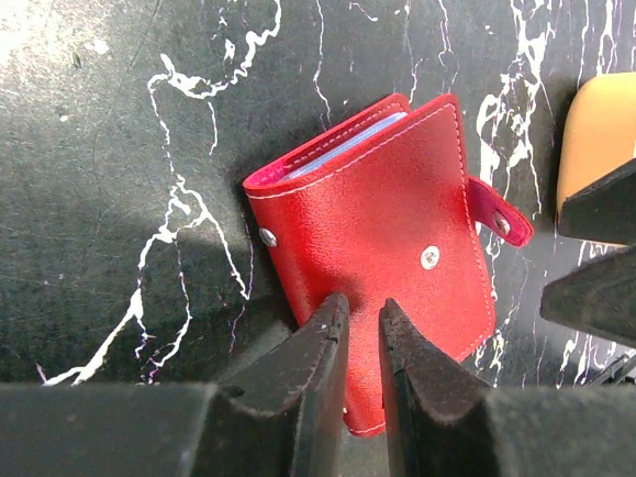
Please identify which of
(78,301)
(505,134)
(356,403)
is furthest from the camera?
(505,134)

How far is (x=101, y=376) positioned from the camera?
0.122m

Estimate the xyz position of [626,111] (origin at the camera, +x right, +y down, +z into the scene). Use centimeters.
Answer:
(16.0, -6.6, 23.0)

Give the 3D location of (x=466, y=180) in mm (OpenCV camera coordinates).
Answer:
(54, -21, 168)

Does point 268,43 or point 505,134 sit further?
point 505,134

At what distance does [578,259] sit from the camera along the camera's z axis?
31.7 centimetres

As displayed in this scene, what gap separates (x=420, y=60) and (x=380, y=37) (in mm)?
22

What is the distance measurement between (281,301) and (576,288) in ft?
0.286

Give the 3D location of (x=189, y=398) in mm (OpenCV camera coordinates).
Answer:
(-9, 12, 35)

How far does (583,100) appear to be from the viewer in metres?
0.251

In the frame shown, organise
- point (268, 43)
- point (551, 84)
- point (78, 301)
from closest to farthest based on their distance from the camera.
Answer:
point (78, 301), point (268, 43), point (551, 84)

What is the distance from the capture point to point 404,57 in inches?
6.76

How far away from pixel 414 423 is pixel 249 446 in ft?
0.070

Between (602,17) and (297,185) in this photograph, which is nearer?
(297,185)

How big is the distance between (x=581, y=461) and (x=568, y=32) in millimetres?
283

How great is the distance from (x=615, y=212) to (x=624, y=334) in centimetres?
4.5

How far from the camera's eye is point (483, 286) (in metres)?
0.185

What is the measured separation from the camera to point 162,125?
122 millimetres

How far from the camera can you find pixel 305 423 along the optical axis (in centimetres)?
6.8

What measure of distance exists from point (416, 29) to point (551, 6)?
0.112 meters

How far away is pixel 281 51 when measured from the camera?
139 millimetres

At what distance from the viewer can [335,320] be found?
0.407ft

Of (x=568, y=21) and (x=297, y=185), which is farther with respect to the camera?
(x=568, y=21)
